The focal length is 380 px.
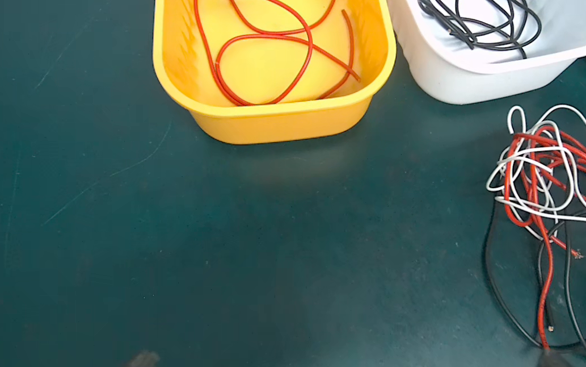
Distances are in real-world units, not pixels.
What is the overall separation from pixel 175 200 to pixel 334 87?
0.151m

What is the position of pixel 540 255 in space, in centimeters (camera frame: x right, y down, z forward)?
(18.4, 5.0, 26.5)

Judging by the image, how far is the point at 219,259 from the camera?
276 mm

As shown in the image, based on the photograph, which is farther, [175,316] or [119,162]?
[119,162]

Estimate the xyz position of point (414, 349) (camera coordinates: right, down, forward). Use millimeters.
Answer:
(82, 102, 249)

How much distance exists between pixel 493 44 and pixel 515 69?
9.0 cm

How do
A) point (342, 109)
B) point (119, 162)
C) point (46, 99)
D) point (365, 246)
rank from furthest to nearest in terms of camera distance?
point (46, 99)
point (119, 162)
point (365, 246)
point (342, 109)

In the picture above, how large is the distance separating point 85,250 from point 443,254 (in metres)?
0.249

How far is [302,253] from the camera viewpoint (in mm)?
275

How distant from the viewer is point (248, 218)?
28.6 cm

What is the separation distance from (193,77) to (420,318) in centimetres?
24.3

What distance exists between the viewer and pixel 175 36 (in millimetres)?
292

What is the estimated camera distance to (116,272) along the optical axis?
0.277 m

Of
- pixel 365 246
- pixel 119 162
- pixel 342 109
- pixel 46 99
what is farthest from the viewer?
pixel 46 99

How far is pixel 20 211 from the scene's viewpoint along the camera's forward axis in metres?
0.295

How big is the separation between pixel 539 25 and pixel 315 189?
0.258 metres

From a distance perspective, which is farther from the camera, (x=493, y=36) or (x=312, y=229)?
(x=493, y=36)

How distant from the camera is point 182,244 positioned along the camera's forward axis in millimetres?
281

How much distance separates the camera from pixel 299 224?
283 millimetres

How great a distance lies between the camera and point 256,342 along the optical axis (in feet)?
0.842

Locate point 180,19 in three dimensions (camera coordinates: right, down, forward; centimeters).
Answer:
(-8.7, -12.2, 31.0)

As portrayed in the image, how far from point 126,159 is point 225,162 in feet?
0.241

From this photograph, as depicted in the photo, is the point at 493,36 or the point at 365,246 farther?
the point at 493,36
